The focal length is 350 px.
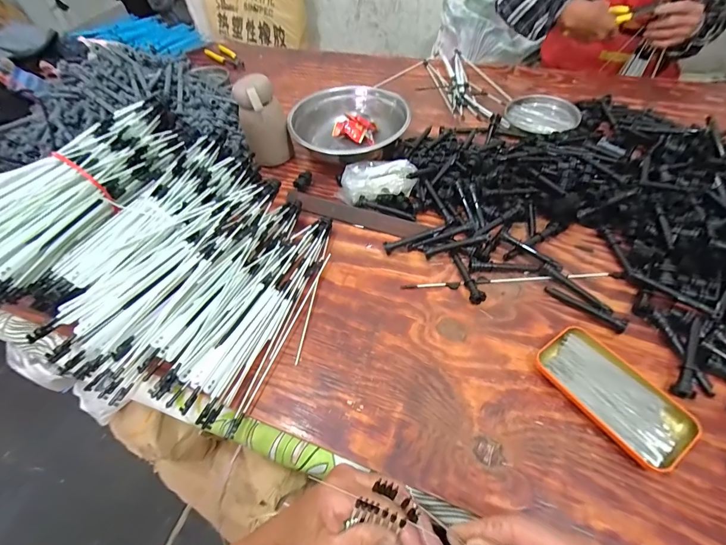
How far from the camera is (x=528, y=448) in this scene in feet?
1.167

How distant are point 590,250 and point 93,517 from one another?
5.126 feet

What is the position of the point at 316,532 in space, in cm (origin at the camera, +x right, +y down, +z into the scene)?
(-3.7, 21.0, 28.0)

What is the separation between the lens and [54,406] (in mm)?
1216

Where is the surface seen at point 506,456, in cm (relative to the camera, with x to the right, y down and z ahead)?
(14.6, 18.8, 35.4)

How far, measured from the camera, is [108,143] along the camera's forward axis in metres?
0.461

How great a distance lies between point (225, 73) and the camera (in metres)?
0.976

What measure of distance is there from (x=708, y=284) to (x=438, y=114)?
553 millimetres

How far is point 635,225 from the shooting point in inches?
19.33

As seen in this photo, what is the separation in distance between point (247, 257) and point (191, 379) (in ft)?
0.555

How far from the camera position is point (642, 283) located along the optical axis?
453 mm

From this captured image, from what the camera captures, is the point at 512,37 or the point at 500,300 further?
the point at 512,37

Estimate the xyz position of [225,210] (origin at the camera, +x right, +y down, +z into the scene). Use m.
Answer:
(-0.178, -0.080, 0.449)

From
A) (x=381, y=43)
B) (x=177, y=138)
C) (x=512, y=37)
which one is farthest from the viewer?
(x=381, y=43)

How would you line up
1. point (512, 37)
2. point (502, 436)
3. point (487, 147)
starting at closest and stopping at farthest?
point (502, 436) < point (487, 147) < point (512, 37)

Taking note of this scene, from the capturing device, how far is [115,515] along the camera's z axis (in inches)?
43.26

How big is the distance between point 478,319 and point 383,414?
17.1cm

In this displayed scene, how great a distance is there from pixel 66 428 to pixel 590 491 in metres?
1.551

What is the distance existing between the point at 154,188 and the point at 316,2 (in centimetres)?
179.6

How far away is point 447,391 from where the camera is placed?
39.6 centimetres

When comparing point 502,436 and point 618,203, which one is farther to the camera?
point 618,203

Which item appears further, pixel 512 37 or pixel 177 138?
pixel 512 37

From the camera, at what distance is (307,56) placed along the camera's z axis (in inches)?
39.88
